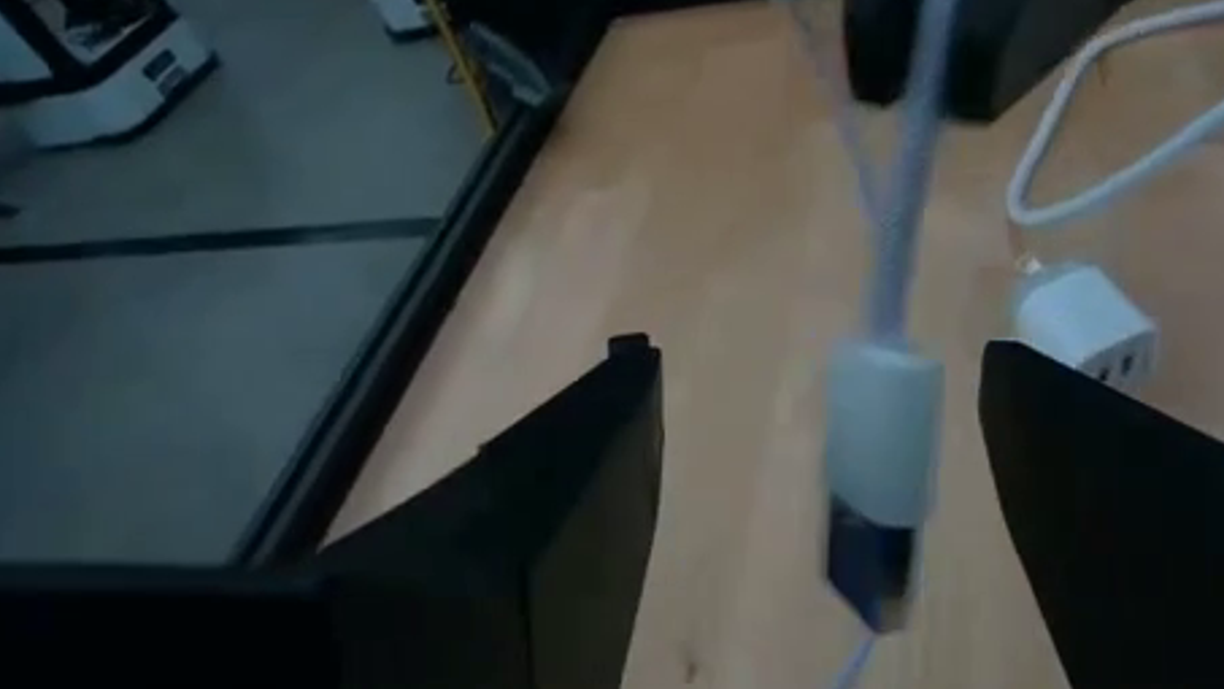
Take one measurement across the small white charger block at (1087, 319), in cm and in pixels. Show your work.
True size ~ 5.2 cm
Edge pixels: (1018, 285), (1156, 353)
Size in the image = sqrt((1156 - 1018)**2 + (353 - 285)**2) = 154 px
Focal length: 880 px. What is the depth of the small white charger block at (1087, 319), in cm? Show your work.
Depth = focal length * true size / size in the image = 880 * 5.2 / 154 = 29.7 cm
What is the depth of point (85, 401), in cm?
188.9
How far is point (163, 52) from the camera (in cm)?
296.3
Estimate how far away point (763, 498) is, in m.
0.302
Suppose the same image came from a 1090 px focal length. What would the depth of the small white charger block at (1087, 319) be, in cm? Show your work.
Depth = focal length * true size / size in the image = 1090 * 5.2 / 154 = 36.8 cm
